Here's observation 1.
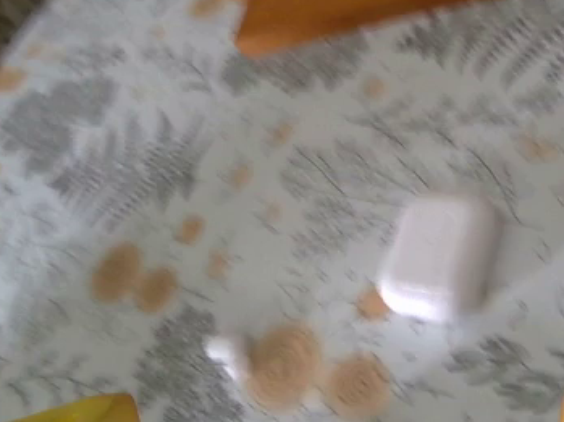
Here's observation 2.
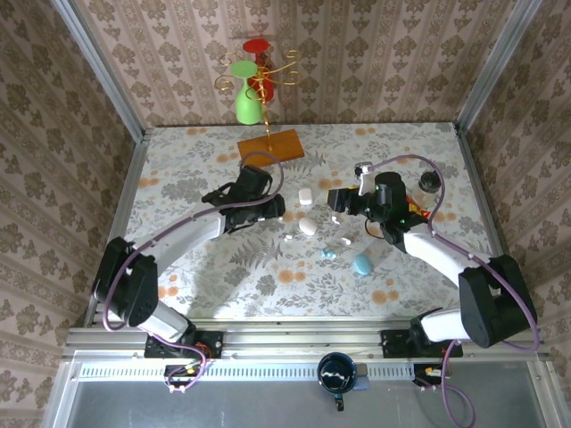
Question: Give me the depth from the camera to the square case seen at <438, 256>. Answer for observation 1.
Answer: 263 millimeters

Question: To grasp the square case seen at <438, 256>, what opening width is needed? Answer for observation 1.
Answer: 46 millimeters

